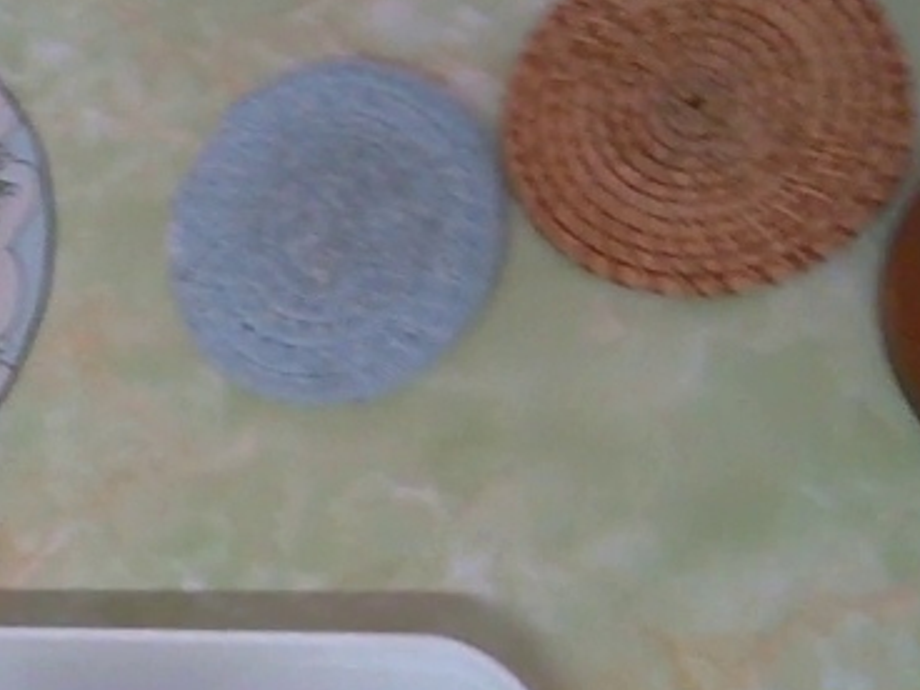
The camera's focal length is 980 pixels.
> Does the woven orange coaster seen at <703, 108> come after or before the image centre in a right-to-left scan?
before
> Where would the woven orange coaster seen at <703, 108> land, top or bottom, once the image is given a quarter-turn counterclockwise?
top
